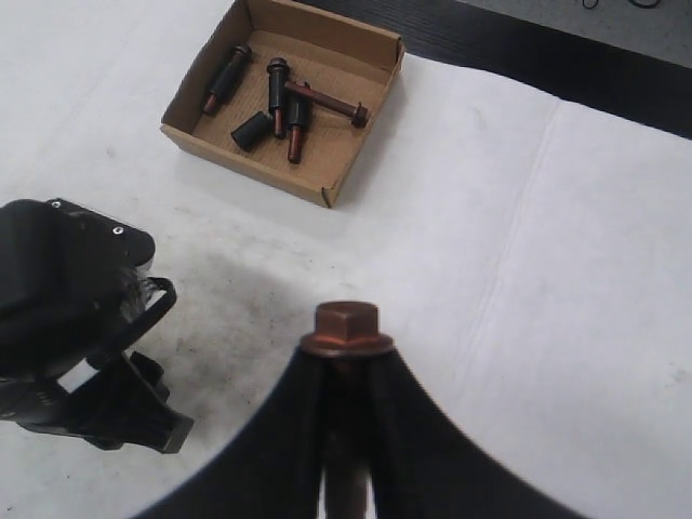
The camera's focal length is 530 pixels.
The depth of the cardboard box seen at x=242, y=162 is 16.7 inches.
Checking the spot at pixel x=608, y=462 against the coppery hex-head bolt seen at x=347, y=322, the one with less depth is the coppery hex-head bolt seen at x=347, y=322.
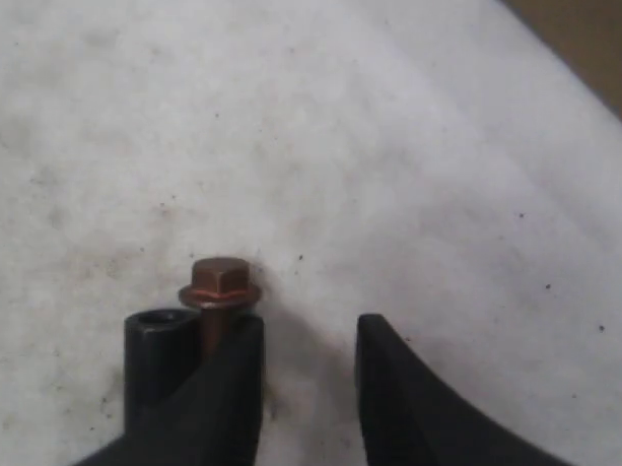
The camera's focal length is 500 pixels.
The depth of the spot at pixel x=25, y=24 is 5.1 inches.
